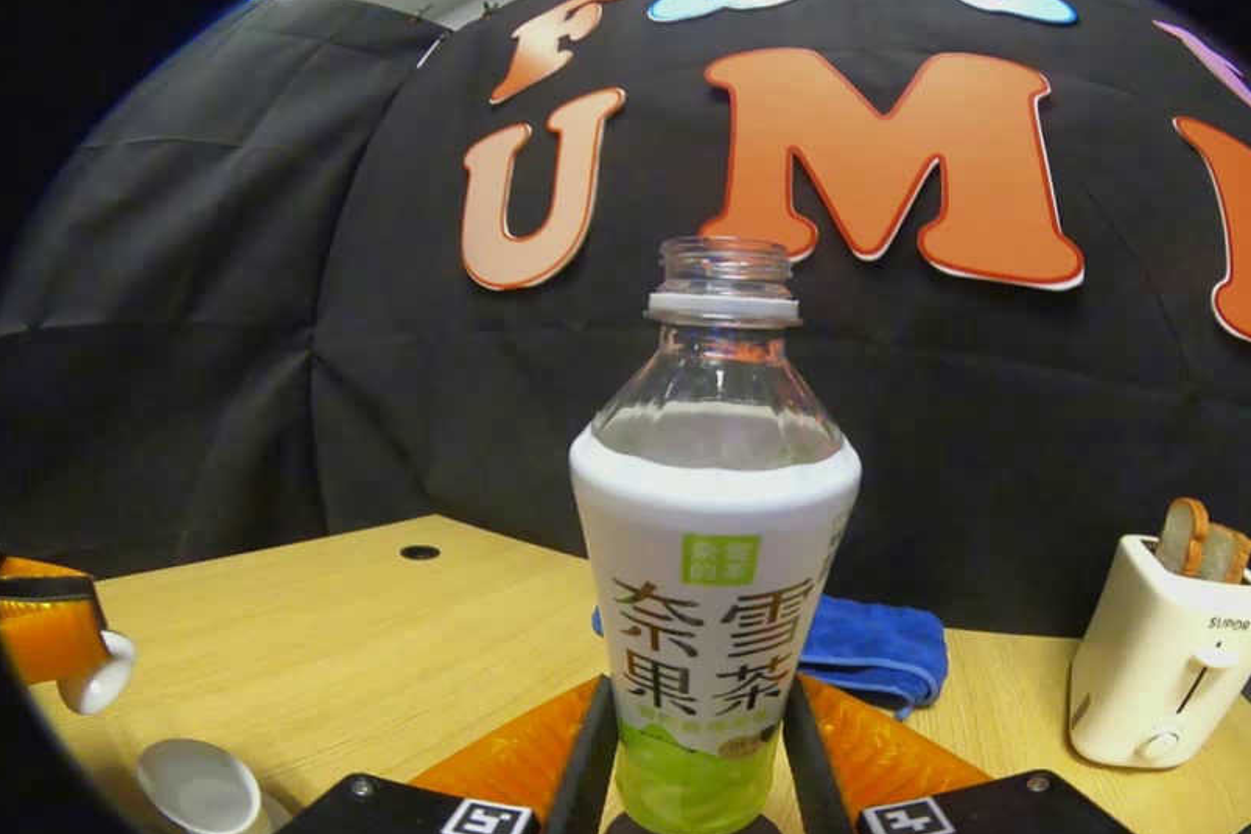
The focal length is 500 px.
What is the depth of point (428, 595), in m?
0.44
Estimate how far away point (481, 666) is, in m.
0.34
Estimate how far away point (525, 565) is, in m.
0.55
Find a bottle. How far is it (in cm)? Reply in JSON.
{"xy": [714, 466], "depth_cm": 7.6}
